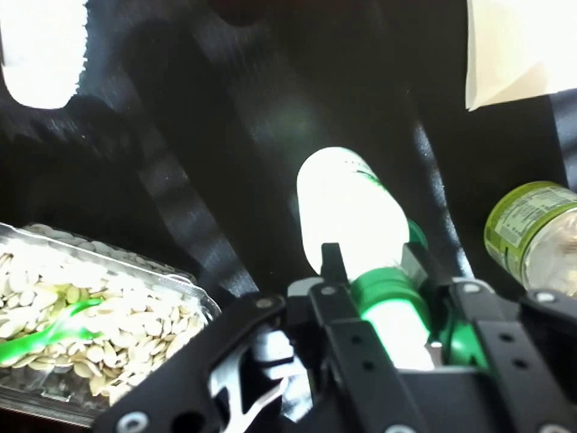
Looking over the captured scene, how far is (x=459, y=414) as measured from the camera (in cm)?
8.3

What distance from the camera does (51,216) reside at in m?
0.350

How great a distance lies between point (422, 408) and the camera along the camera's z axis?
0.277ft

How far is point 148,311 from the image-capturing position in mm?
331

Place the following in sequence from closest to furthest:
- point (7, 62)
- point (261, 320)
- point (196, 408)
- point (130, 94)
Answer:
point (196, 408), point (261, 320), point (7, 62), point (130, 94)

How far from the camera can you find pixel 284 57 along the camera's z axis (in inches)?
12.63

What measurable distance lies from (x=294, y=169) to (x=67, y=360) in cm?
23.2

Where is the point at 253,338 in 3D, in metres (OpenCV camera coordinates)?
(-0.009, 0.030, 0.107)

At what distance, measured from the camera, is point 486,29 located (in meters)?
0.325

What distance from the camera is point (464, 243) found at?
0.401 m

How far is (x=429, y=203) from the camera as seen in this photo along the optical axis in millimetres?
381

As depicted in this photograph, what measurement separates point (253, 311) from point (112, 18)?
0.266m

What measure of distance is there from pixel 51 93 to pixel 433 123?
0.272 metres

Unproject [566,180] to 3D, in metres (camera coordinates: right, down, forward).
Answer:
(0.245, -0.032, 0.385)

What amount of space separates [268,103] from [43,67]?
0.147 m

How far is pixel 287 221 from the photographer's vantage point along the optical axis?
373 mm

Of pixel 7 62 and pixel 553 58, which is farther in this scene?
pixel 553 58

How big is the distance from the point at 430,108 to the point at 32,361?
36.6 centimetres

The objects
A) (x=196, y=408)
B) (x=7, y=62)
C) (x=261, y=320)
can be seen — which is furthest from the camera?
(x=7, y=62)

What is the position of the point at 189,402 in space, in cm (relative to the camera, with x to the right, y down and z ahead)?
(-1.9, 3.6, 8.6)

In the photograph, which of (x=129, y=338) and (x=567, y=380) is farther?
(x=129, y=338)

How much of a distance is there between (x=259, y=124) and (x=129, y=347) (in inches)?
7.73

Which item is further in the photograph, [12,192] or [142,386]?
[12,192]
